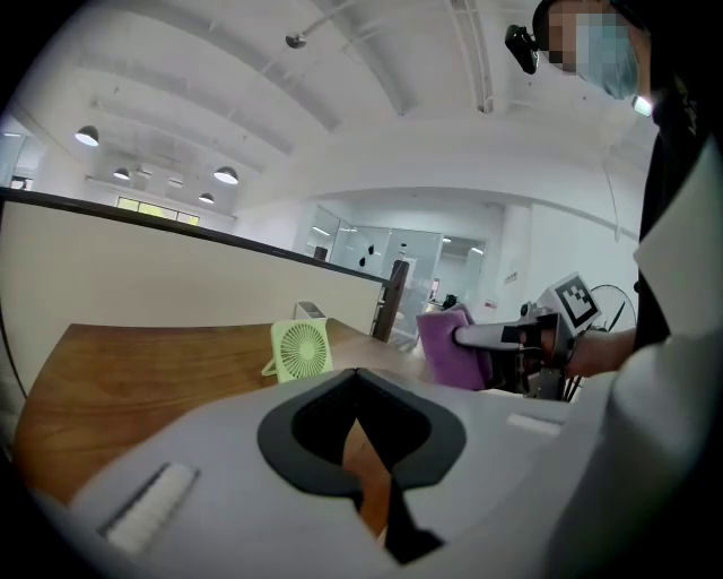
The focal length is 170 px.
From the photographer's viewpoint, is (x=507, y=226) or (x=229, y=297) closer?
(x=229, y=297)

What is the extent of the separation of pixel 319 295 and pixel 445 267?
3642 millimetres

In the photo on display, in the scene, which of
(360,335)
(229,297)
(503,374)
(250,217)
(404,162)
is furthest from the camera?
(250,217)

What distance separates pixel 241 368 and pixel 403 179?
7.729ft

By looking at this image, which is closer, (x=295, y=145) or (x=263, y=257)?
(x=263, y=257)

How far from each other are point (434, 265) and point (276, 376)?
370.2 cm

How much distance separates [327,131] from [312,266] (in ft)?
12.001

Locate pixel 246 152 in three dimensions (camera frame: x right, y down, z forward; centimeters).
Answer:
(-266.7, -323.8, 302.4)

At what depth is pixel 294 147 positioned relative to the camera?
10.804 ft

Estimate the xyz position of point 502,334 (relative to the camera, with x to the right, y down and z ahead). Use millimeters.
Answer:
(164, 54, 156)

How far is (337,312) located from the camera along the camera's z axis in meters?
0.941

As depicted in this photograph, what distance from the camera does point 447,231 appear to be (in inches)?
128.13

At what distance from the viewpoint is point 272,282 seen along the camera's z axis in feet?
1.898

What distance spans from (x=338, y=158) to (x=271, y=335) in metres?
3.265

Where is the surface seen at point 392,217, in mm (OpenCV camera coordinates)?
(843, -1671, 3921)

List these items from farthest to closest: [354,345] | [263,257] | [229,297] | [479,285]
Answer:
[479,285]
[354,345]
[263,257]
[229,297]

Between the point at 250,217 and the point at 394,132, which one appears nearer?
the point at 394,132

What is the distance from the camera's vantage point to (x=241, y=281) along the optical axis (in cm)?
47.9

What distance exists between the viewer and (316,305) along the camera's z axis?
31.30 inches

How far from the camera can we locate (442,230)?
332.4 centimetres

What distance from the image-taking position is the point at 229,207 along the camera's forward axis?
413.9 centimetres

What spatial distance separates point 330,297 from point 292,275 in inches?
10.69

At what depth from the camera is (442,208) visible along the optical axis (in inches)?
129.13
